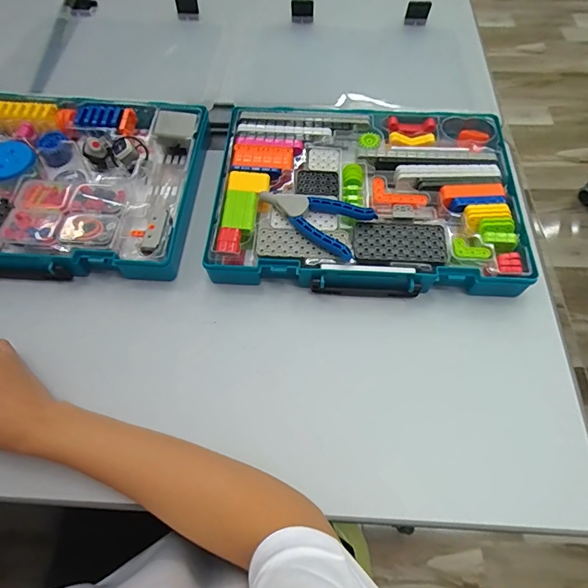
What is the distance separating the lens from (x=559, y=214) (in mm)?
1300

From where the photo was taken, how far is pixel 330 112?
555mm

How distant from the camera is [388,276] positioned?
0.441 m

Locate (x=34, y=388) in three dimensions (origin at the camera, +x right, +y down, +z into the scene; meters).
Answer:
(-0.235, 0.085, 0.368)

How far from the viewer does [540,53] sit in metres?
1.675

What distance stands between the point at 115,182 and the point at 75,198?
0.185ft

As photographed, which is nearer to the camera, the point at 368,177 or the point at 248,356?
the point at 248,356

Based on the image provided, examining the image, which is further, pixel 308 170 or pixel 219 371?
pixel 308 170

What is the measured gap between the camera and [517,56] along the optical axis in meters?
1.614

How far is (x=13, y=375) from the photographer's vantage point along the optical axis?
0.370m

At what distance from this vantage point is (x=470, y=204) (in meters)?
0.479

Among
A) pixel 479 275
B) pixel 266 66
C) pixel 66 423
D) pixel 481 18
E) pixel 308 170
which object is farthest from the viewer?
pixel 481 18

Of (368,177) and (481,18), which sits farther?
(481,18)

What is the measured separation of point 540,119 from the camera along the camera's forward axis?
1.499m

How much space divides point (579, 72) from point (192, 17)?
65.22 inches

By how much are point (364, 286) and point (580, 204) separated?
122.4cm

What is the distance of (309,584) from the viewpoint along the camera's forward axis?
23.3cm

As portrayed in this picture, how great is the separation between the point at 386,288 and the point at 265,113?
295mm

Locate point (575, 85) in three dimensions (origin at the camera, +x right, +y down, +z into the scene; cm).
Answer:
(109.8, -81.4, 158.4)

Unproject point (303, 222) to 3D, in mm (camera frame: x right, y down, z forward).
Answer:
(11, -79, 449)

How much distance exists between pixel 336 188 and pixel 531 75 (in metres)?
1.574

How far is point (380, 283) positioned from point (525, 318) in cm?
16.5

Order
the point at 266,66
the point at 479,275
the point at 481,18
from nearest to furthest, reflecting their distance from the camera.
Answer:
the point at 479,275, the point at 266,66, the point at 481,18
